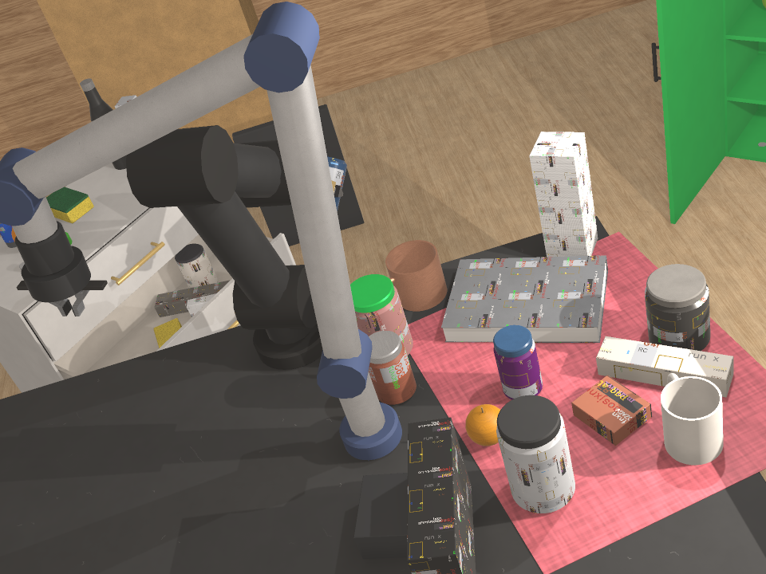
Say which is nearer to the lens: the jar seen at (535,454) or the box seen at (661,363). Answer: jar
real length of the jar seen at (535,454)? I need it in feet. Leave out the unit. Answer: 0.5
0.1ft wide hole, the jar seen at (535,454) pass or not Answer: No.
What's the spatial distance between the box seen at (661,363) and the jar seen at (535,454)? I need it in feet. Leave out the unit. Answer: 1.0
